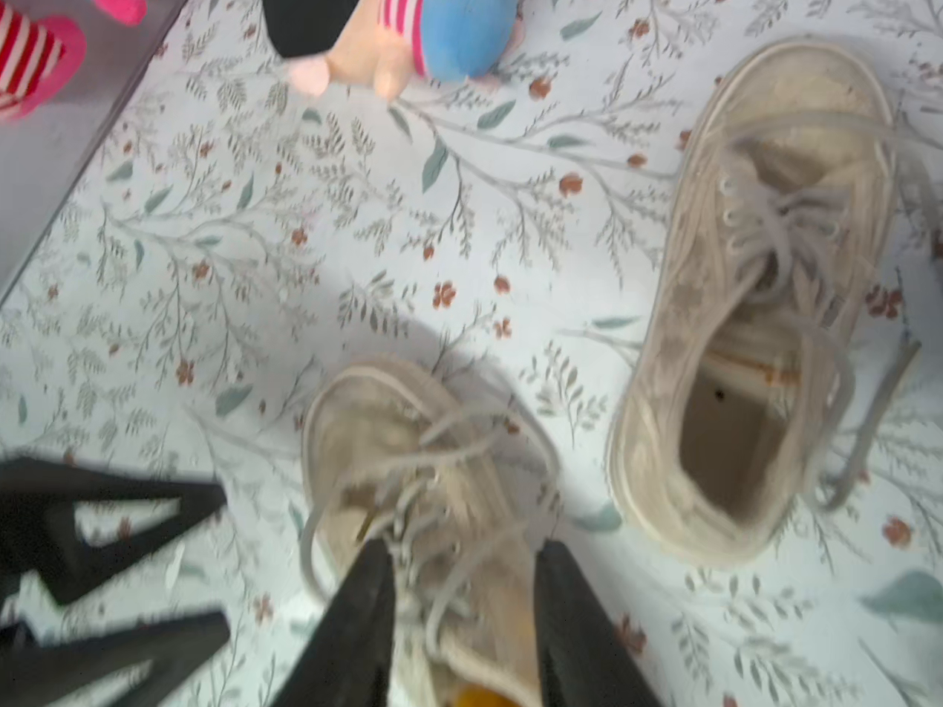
Input: Would you need to slide right to line up with the beige shoe at column 398, row 468?
Output: No.
Input: Along the tool's pointing axis, how far past the tip is the beige shoe at column 398, row 468, in centimetres?
Output: Roughly 11.5 centimeters.
